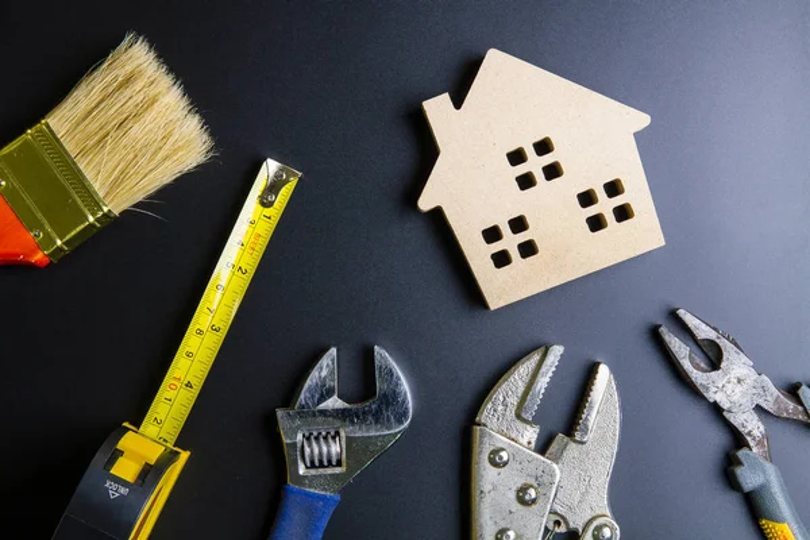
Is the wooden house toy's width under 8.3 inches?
Yes

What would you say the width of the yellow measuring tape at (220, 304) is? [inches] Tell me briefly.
I'd estimate 0.6 inches.

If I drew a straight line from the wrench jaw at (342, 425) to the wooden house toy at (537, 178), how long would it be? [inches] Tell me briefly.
It comes to 5.1 inches.

